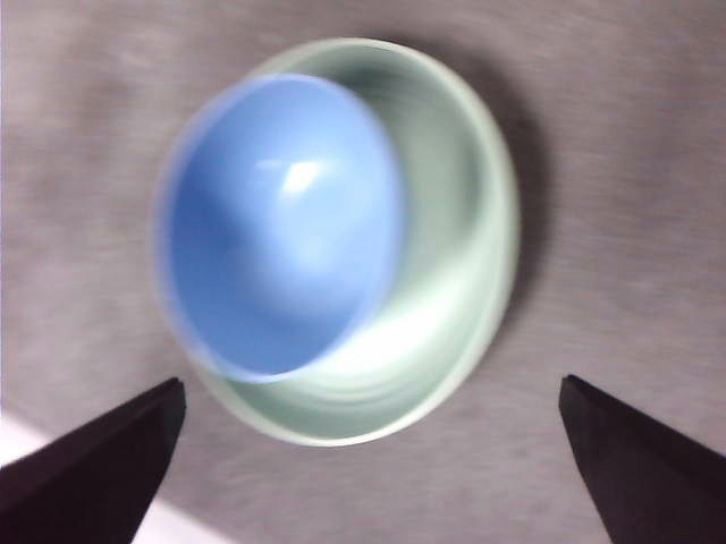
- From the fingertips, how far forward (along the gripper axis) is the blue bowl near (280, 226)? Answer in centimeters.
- 18.0 centimeters
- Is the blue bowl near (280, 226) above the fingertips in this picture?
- Yes
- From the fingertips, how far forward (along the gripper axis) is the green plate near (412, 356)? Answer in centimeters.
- 11.9 centimeters
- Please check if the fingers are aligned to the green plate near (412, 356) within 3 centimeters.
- No
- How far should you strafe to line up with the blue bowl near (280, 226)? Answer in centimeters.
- 5.3 centimeters to the left
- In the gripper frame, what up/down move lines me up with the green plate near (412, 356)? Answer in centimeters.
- 6.1 centimeters down
